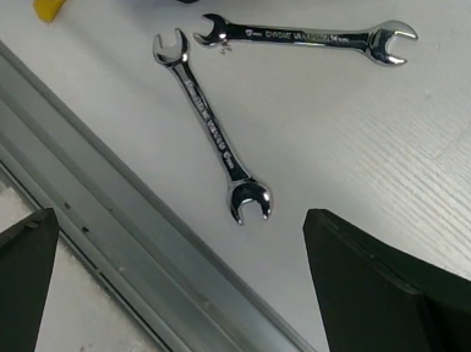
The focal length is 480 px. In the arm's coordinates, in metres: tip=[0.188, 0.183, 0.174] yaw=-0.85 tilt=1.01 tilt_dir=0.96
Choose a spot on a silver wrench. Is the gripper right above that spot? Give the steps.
Silver wrench: at (246, 190)
Spot straight below the gripper: (280, 212)
Error right in the picture ≈ -0.022 m
Error up in the picture ≈ 0.016 m
Picture right, in the arm's axes = (cos(yaw), sin(yaw)) = (cos(-0.85), sin(-0.85)) = (0.660, -0.751)
Picture up, in the arm's axes = (-sin(yaw), cos(yaw)) = (0.751, 0.660)
Move = error right × picture right + error up × picture up = -0.022 × (0.660, -0.751) + 0.016 × (0.751, 0.660) = (-0.003, 0.027) m
New position = tip + move = (0.188, 0.183) + (-0.003, 0.027) = (0.185, 0.210) m
Length of the move = √((-0.003)² + 0.027²) = 0.027 m
Lined up (within 0.02 m)? 0.027 ≥ 0.02, so no
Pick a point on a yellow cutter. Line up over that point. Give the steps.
Yellow cutter: at (48, 4)
Spot straight below the gripper: (280, 212)
Error right in the picture ≈ -0.183 m
Error up in the picture ≈ 0.171 m
Picture right, in the arm's axes = (cos(yaw), sin(yaw)) = (cos(-0.85), sin(-0.85)) = (0.660, -0.751)
Picture up, in the arm's axes = (-sin(yaw), cos(yaw)) = (0.751, 0.660)
Move = error right × picture right + error up × picture up = -0.183 × (0.660, -0.751) + 0.171 × (0.751, 0.660) = (0.008, 0.250) m
New position = tip + move = (0.188, 0.183) + (0.008, 0.250) = (0.196, 0.433) m
Length of the move = √(0.008² + 0.250²) = 0.250 m
Lined up to begin with (within 0.02 m)? 0.250 ≥ 0.02, so no
